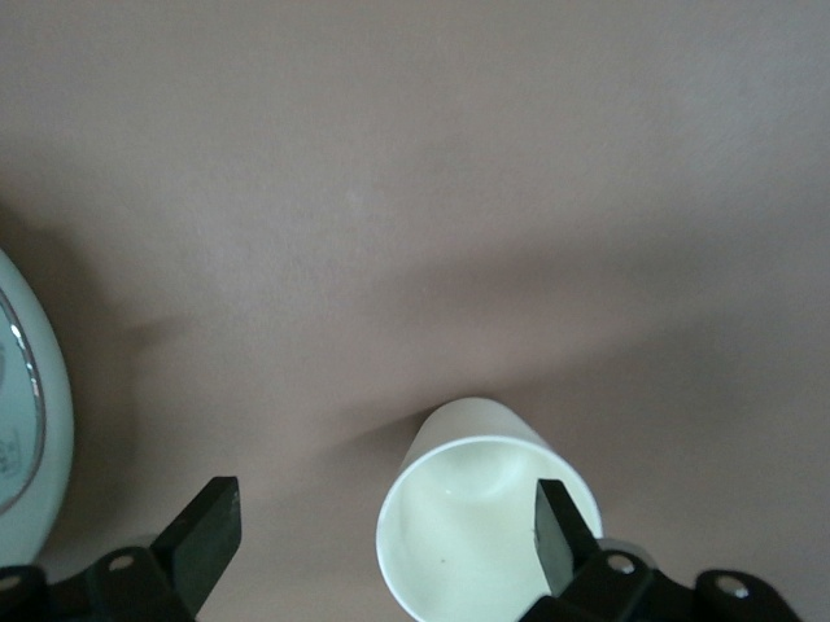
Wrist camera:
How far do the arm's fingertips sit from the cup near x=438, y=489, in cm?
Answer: 9.0 centimeters.
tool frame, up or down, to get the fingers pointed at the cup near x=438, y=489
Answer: Down.
